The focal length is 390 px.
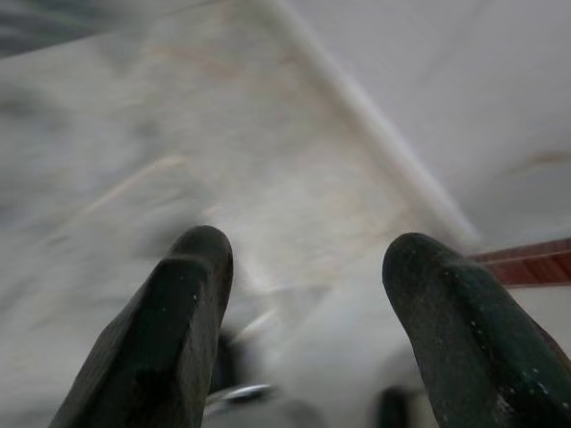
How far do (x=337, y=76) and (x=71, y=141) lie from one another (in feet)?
1.79

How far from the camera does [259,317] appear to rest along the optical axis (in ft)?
2.17

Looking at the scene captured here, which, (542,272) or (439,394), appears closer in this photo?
(439,394)

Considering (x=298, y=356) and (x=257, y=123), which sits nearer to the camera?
(x=298, y=356)

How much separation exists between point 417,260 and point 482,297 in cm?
2.2

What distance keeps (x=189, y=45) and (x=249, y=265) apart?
50.7 centimetres

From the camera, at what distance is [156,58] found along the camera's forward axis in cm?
83.1

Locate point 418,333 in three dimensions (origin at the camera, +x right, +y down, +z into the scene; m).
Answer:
(0.028, 0.025, 0.083)

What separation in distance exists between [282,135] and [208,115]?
158 millimetres

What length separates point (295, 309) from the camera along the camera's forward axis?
682 mm

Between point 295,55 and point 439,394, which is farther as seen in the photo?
point 295,55

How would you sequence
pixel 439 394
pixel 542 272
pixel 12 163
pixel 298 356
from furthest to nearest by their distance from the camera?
pixel 12 163 > pixel 298 356 > pixel 542 272 > pixel 439 394

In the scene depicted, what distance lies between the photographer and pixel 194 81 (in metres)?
0.83

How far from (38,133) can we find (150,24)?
1.086 ft

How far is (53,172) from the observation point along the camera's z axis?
0.78 metres

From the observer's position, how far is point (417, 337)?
84mm

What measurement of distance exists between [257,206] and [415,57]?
37.0cm

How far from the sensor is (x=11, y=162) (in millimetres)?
790

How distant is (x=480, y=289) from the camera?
0.224 feet

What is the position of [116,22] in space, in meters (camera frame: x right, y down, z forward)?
(-0.368, -0.416, 0.841)

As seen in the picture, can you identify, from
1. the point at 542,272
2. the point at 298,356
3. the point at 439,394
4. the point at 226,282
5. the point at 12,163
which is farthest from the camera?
the point at 12,163

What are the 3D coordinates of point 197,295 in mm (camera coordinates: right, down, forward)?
(-15, 14, 69)

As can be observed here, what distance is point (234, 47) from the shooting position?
2.826 ft
